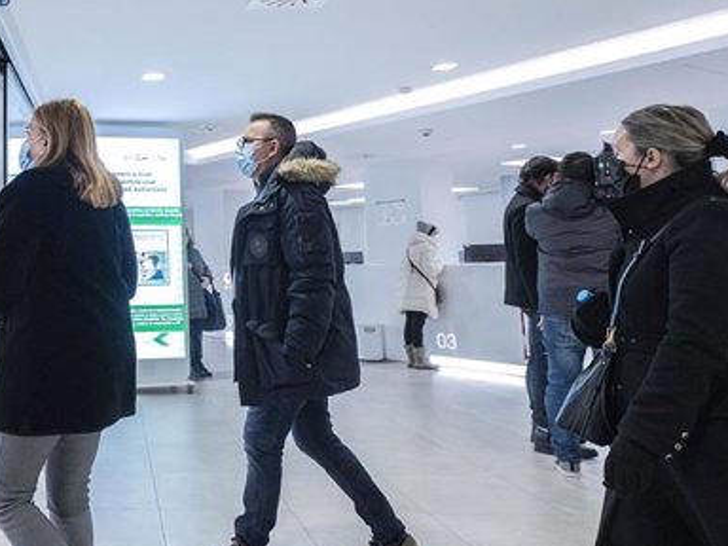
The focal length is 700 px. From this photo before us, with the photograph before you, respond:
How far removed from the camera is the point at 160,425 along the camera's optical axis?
486 centimetres

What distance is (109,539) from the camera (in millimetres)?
2638

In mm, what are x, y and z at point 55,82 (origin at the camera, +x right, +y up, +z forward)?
(-2528, 1566, 5494)

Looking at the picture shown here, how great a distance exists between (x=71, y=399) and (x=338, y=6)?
11.9ft

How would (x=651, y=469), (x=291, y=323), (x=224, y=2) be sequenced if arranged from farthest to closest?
(x=224, y=2) → (x=291, y=323) → (x=651, y=469)

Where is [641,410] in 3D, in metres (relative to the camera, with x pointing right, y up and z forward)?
(0.53, -0.27, 1.44)

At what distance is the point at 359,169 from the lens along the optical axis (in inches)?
449

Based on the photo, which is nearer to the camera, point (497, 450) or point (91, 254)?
point (91, 254)

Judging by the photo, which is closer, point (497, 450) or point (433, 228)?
point (497, 450)

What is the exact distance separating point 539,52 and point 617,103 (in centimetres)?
150

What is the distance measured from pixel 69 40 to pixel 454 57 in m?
2.98

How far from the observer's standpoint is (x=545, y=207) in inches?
149

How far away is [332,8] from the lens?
4.57 meters

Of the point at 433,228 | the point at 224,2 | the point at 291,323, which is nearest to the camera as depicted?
the point at 291,323

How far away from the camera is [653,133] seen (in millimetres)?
1647

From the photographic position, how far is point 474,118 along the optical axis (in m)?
7.41

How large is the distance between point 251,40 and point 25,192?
373cm

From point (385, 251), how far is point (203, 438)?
5.47m

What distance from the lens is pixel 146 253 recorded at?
6.31 m

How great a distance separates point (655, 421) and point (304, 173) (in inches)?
50.6

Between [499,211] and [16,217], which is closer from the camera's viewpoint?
[16,217]

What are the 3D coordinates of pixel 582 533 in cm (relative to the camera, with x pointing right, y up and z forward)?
(89, -109, 299)

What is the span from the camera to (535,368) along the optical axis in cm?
437
